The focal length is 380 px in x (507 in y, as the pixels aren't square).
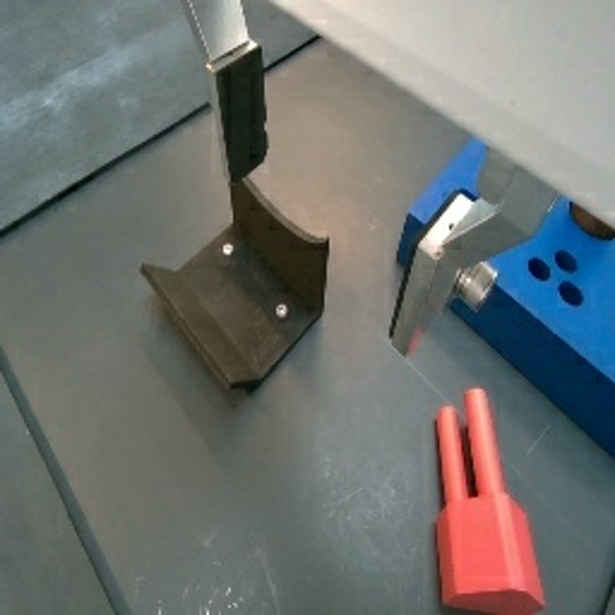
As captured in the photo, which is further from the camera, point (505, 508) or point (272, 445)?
point (272, 445)

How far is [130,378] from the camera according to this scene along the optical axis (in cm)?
31.2

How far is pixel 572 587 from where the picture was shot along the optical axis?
0.820ft

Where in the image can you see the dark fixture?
(243, 301)

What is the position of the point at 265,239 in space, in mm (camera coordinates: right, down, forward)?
(-32, -47, 343)

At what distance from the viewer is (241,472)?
280 mm

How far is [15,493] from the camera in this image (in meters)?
0.246

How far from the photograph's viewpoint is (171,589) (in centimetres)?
24.5

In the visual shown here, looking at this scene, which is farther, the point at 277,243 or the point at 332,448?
the point at 277,243

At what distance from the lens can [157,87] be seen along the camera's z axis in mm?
444

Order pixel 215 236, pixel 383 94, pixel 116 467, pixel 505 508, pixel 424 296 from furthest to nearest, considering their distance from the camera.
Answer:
1. pixel 383 94
2. pixel 215 236
3. pixel 116 467
4. pixel 505 508
5. pixel 424 296

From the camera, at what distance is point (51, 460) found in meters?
0.281

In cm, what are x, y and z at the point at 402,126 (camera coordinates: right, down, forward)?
(12.9, -17.2, 47.2)

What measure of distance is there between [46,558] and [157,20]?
1.416 feet

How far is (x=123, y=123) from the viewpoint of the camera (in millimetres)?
427

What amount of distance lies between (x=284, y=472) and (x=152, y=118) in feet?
1.141

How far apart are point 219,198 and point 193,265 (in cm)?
7.9

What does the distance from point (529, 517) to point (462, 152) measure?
0.827 feet
